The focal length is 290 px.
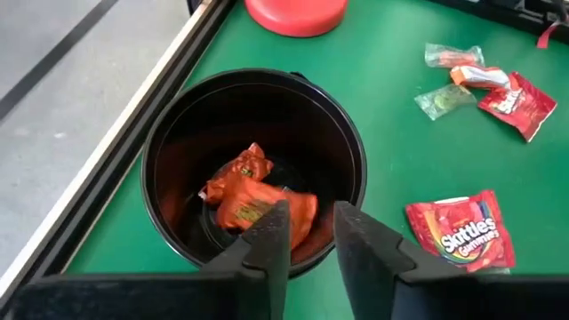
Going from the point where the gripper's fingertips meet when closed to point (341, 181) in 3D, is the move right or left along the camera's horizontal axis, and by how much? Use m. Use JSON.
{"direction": "right", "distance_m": 0.032}

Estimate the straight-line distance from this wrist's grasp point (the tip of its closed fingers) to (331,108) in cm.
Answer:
12.2

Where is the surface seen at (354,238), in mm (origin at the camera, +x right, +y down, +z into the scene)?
(19, 22, 83)

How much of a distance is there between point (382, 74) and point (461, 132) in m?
0.121

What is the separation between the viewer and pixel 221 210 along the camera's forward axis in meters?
0.247

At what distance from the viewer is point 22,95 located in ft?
4.083

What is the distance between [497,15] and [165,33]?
56.78 inches

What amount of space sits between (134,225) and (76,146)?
114.4 centimetres

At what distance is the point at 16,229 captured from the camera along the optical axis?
3.338 feet

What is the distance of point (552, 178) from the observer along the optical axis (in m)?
0.335

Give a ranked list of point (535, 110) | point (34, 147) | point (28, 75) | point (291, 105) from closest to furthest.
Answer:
point (291, 105), point (535, 110), point (34, 147), point (28, 75)

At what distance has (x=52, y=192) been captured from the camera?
108.0 centimetres

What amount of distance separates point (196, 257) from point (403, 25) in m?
0.419

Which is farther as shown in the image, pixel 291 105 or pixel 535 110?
pixel 535 110

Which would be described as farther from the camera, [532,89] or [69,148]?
[69,148]

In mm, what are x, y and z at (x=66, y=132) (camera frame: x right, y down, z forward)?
(-918, -126, 1185)

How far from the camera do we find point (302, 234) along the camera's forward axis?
23.4 cm

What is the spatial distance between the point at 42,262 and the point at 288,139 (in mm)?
239

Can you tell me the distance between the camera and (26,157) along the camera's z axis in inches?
44.50

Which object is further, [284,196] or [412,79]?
[412,79]

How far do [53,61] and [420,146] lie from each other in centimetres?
165.3

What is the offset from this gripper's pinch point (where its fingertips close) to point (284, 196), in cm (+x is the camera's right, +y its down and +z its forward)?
(-1.3, 1.0, 14.2)

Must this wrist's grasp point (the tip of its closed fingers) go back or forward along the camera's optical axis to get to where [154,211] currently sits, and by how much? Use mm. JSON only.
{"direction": "forward", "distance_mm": 59}

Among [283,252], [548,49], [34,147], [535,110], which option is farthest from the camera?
[34,147]

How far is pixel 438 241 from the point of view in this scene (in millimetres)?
280

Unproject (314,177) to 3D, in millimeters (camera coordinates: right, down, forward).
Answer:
(27, 14, 281)

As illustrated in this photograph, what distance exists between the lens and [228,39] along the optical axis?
37.7 cm
